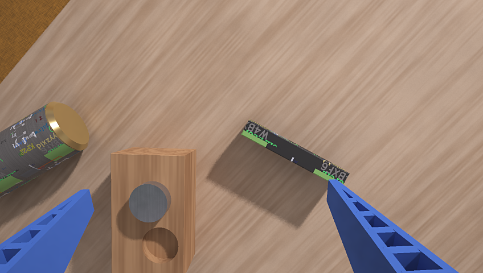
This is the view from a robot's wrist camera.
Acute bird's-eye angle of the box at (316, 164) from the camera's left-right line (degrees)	28 deg
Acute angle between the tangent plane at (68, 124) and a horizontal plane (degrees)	90 deg
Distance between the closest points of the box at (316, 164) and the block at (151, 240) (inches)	2.0 inches
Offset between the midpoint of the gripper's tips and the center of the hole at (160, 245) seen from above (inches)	4.2 inches
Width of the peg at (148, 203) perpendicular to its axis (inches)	1.3 inches
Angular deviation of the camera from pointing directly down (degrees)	5 deg
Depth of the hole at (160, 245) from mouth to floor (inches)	0.4 inches
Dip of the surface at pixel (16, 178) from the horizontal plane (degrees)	54 deg
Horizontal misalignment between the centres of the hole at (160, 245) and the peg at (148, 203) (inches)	1.6 inches
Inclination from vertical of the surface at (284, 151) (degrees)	90 deg
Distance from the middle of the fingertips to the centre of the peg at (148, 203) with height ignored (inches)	3.3 inches
